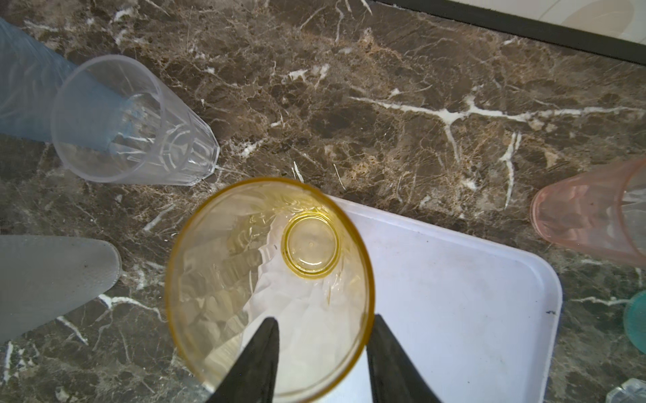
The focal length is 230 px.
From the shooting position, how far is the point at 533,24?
241 millimetres

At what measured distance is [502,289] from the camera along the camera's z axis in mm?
211

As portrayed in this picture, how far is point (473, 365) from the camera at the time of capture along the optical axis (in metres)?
0.209

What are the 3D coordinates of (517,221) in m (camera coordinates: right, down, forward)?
(0.188, 0.020, 0.218)

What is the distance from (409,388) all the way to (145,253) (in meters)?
0.279

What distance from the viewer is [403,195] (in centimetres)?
22.6

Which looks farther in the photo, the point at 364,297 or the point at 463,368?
the point at 463,368

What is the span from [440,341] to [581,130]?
234 millimetres

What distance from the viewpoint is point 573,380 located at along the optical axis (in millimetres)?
206

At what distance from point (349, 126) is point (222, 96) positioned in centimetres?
14.1

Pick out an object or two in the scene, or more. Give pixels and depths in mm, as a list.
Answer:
- tray [454,296]: 214 mm

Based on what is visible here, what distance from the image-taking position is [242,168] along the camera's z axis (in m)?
0.240

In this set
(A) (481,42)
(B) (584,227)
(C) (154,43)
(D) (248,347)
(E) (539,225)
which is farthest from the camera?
(C) (154,43)

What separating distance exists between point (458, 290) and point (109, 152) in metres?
0.327

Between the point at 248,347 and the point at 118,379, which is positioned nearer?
the point at 248,347

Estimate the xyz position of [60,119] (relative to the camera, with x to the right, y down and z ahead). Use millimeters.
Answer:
(-187, -54, 161)

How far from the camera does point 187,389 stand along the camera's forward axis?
0.751ft

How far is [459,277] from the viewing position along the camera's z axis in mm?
214
